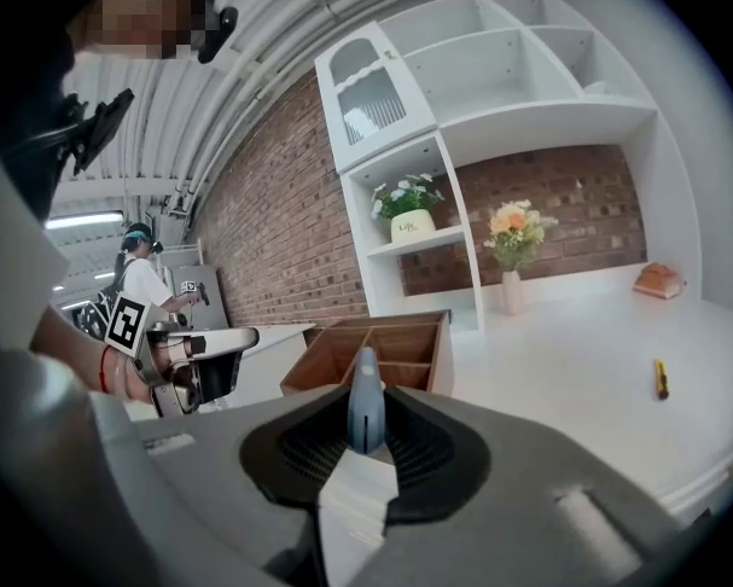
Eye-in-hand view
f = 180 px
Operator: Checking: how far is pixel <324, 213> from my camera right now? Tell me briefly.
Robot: Depth: 93.1 centimetres.
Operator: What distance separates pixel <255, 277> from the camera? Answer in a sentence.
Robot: The depth is 140.2 centimetres.
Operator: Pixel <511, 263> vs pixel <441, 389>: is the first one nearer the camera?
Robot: no
